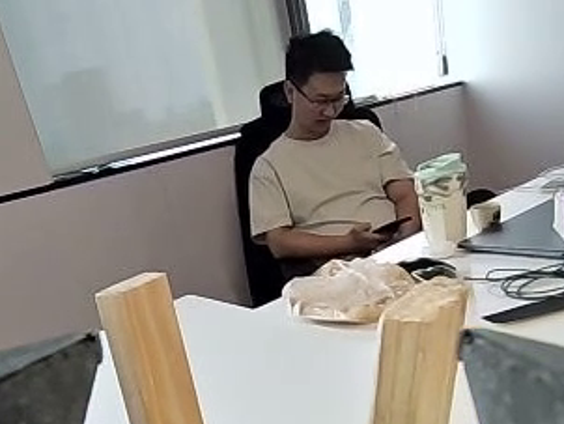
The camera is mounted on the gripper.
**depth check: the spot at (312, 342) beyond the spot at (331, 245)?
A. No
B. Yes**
A

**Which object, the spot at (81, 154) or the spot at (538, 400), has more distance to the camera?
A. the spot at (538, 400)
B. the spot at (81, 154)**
B

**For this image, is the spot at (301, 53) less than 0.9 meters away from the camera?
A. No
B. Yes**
A

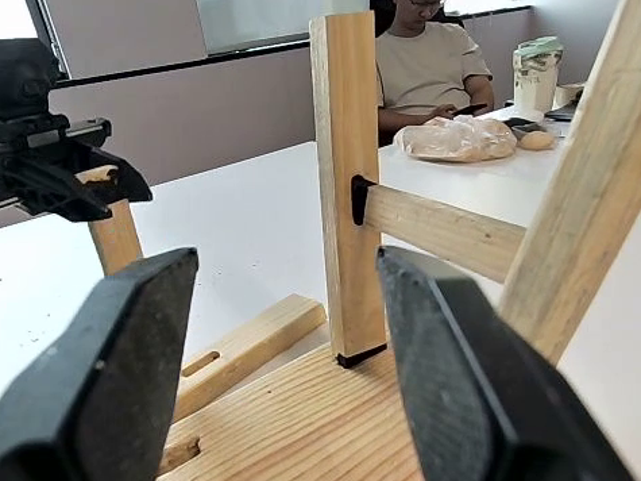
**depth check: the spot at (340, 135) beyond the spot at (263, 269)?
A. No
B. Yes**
A

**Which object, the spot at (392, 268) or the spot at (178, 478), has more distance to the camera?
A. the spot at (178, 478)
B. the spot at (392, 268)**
A

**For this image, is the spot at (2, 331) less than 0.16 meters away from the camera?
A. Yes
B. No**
B

